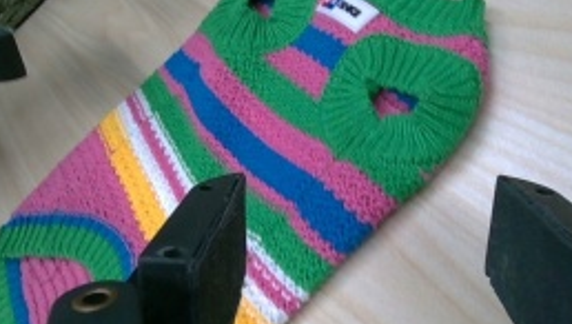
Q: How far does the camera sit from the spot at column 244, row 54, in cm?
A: 23.4 cm
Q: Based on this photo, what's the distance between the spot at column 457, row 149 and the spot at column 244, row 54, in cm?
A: 11.3 cm
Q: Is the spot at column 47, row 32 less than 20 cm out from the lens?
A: no
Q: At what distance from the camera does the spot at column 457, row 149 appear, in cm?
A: 17.4 cm
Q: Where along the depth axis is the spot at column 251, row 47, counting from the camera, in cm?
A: 23.5 cm
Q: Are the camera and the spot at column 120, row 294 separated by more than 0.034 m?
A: yes
